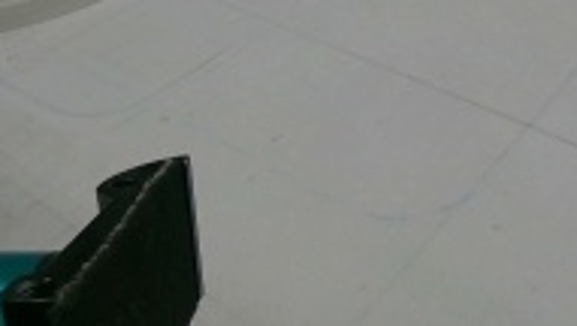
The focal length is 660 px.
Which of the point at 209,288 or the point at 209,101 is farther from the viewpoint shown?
the point at 209,101

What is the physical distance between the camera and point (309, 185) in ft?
0.750

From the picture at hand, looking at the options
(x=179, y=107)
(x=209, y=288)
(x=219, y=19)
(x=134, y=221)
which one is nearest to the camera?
(x=134, y=221)

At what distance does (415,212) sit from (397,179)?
1.7cm

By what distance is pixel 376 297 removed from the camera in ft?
0.625

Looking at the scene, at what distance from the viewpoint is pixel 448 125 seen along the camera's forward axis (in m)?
0.243

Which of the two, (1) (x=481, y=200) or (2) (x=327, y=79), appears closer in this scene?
(1) (x=481, y=200)

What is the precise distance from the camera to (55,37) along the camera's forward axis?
319 millimetres

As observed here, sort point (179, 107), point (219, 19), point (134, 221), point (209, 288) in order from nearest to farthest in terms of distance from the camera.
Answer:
1. point (134, 221)
2. point (209, 288)
3. point (179, 107)
4. point (219, 19)

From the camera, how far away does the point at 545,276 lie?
0.188 m

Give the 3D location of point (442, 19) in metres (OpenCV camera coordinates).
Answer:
(0.072, -0.067, 0.298)

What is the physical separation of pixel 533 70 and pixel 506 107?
2.8cm

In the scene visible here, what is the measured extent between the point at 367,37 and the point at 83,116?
12.4cm

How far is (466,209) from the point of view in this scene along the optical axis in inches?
8.31

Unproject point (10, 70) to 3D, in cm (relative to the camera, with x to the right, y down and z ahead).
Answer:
(-11.9, -4.0, 30.3)

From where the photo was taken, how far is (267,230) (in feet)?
0.706

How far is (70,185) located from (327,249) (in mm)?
97

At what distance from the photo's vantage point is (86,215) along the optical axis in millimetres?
231

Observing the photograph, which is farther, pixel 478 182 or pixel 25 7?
pixel 25 7

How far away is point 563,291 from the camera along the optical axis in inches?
7.22

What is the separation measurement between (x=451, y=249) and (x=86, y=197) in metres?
0.126

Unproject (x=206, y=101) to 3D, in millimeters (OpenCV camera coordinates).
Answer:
(-32, -25, 271)

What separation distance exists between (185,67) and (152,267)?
0.209m
